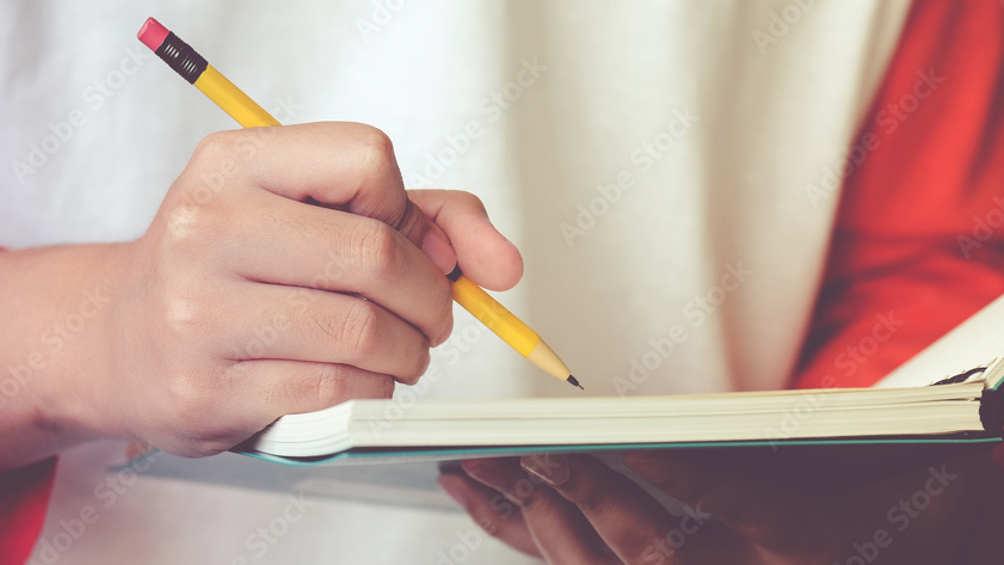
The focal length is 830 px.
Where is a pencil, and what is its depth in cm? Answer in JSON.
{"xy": [262, 118], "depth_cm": 24.1}
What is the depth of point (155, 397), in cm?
22.8
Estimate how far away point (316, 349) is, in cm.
21.4
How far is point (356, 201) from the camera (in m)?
0.221
